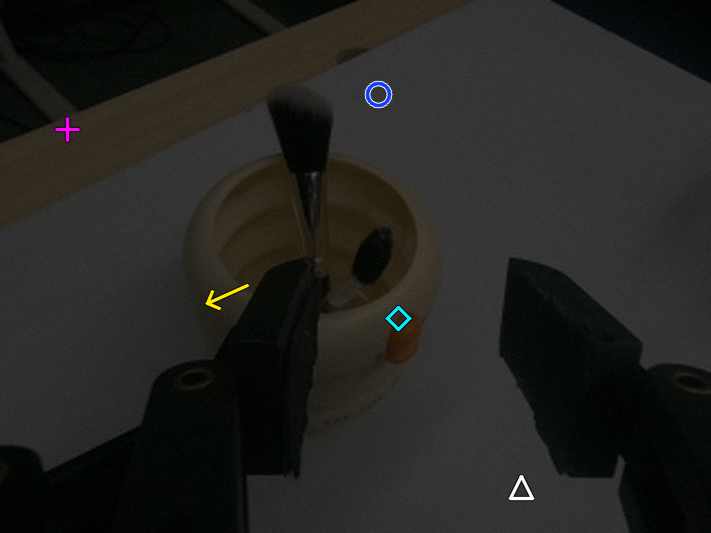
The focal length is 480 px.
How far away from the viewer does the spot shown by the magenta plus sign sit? roughly 37.0 cm
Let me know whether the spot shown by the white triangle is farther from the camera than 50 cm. no
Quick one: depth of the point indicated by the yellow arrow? roughly 17.2 cm
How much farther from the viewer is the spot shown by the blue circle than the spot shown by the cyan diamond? roughly 23.6 cm
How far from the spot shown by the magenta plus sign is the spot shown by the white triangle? roughly 39.3 cm
